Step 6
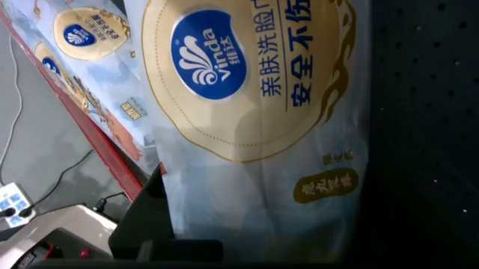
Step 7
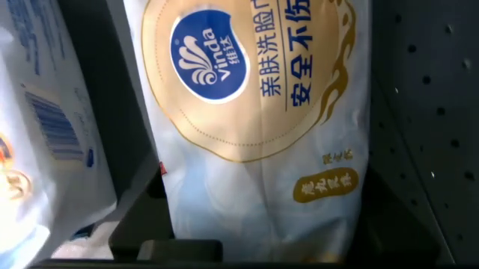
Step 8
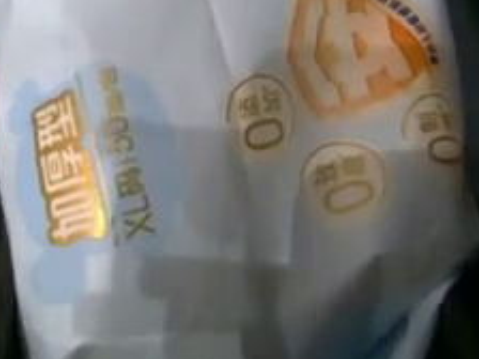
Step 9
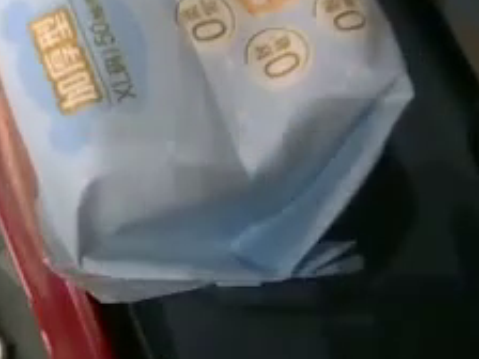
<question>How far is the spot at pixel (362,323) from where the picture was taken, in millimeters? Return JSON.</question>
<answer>{"estimate_mm": 217}</answer>
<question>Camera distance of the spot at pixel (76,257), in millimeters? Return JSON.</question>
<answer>{"estimate_mm": 109}</answer>
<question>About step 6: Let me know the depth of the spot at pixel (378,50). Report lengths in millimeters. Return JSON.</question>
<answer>{"estimate_mm": 279}</answer>
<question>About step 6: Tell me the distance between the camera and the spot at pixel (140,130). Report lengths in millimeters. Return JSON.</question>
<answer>{"estimate_mm": 185}</answer>
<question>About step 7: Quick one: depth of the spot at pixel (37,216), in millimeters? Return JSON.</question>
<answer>{"estimate_mm": 82}</answer>
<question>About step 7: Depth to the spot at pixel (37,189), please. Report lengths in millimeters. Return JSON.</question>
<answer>{"estimate_mm": 83}</answer>
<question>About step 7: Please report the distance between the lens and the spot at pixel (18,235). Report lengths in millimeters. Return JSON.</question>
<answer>{"estimate_mm": 79}</answer>
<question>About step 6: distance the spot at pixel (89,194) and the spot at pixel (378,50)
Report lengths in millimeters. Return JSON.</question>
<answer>{"estimate_mm": 1198}</answer>
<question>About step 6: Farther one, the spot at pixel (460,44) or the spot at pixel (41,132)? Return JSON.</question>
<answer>{"estimate": "spot at pixel (41,132)"}</answer>
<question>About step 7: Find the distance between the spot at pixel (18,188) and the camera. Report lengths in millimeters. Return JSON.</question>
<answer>{"estimate_mm": 80}</answer>
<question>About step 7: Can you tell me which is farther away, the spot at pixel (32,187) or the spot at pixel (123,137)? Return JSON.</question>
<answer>{"estimate": "spot at pixel (123,137)"}</answer>
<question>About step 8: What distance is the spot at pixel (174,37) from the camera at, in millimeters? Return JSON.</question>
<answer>{"estimate_mm": 87}</answer>
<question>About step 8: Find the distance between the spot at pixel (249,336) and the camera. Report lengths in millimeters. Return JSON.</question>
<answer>{"estimate_mm": 86}</answer>
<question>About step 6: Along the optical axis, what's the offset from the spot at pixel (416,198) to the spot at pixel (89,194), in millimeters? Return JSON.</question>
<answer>{"estimate_mm": 739}</answer>
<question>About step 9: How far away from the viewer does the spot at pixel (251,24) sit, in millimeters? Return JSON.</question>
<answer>{"estimate_mm": 120}</answer>
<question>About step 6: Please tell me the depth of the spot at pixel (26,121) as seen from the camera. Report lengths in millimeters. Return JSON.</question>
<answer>{"estimate_mm": 1120}</answer>
